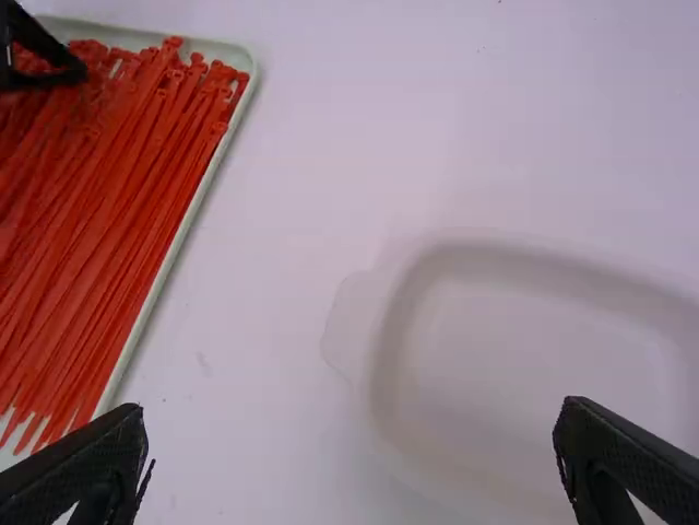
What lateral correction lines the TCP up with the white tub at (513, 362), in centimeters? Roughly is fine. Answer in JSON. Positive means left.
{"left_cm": -10}
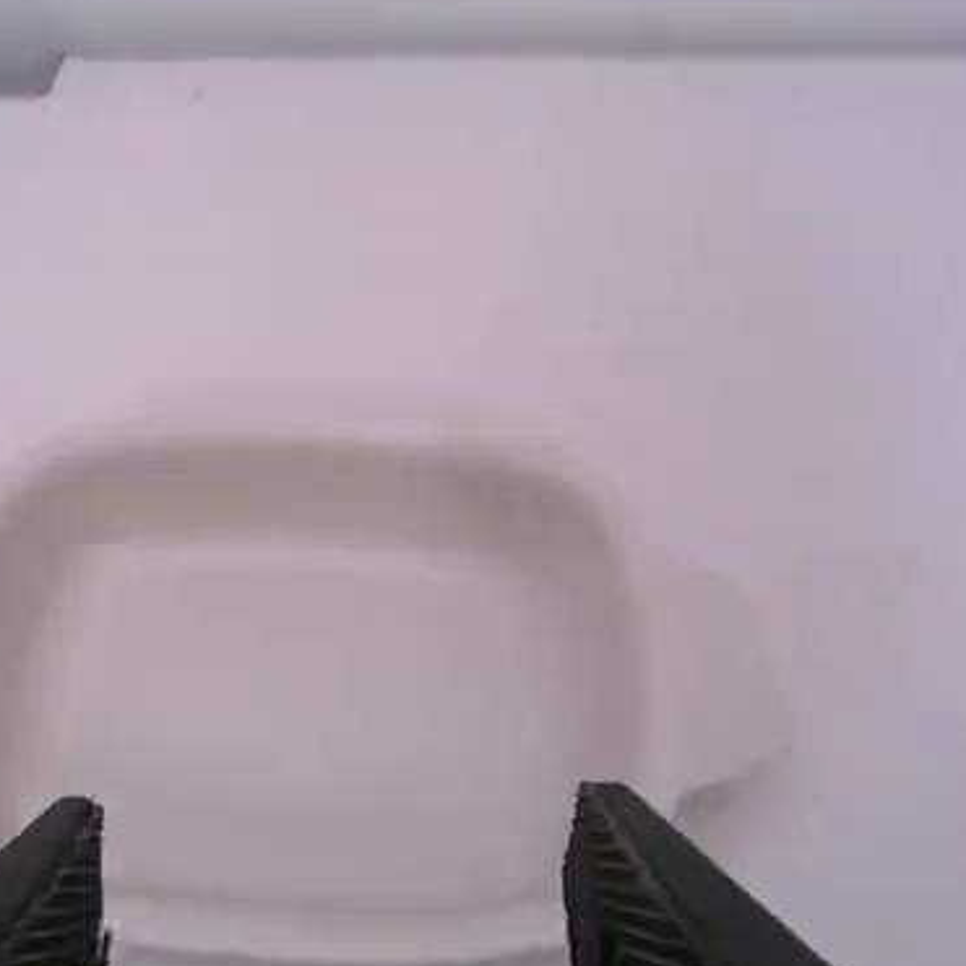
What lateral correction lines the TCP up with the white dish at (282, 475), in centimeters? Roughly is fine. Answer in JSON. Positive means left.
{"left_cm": 2}
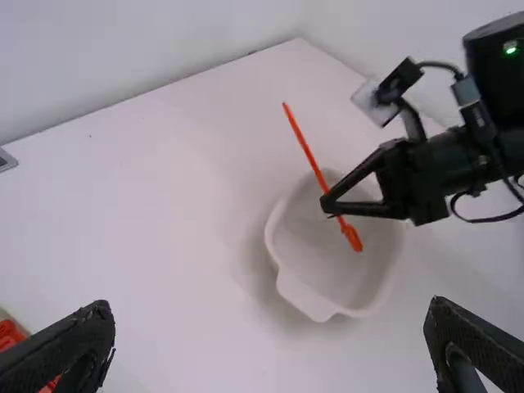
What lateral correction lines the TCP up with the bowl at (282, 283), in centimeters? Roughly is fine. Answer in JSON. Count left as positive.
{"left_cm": -1}
